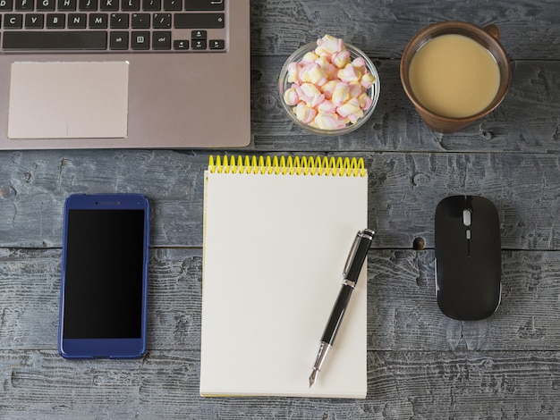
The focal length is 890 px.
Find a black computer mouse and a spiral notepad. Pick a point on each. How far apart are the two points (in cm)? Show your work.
Black computer mouse: at (468, 257), depth ~ 77.7 cm
Spiral notepad: at (281, 276), depth ~ 78.7 cm
Offset in the image plane ~ 16.4 cm
Depth offset = 78.7 - 77.7 = 1.0 cm
Straight-line distance = sqrt(offset in the image plane**2 + depth offset**2) = sqrt(16.4**2 + 1.0**2) = 16.4 cm
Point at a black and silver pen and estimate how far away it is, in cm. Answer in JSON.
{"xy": [343, 297], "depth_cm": 77.7}
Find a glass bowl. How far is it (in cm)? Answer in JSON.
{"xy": [369, 91], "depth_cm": 81.1}
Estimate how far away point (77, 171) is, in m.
0.811
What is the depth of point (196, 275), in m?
0.802
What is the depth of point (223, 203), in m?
0.797
